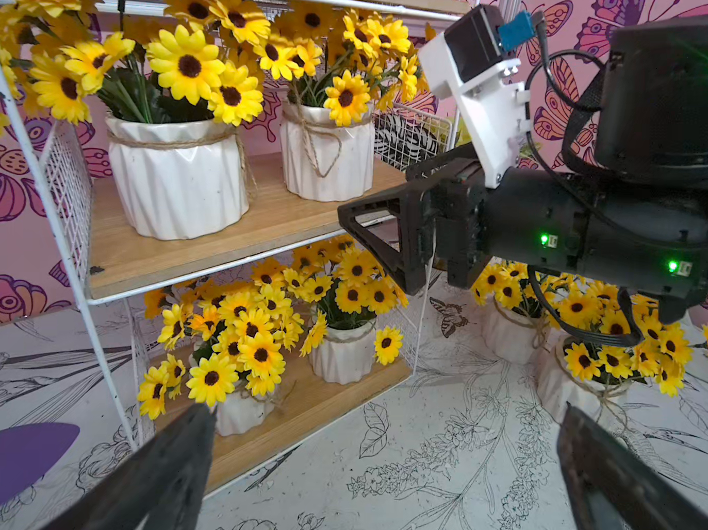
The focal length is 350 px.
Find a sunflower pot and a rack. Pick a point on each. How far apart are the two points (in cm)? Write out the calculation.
Sunflower pot: at (181, 188), depth ≈ 24.1 cm
Rack: at (115, 263), depth ≈ 23.2 cm
Gap in the image plane ≈ 6.2 cm
Depth gap = 24.1 - 23.2 = 0.9 cm
Straight-line distance = √(gap in the image plane² + depth gap²) = √(6.2² + 0.9²) = 6.3 cm
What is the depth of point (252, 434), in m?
0.383
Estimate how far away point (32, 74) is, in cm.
20.0
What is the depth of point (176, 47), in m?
0.201
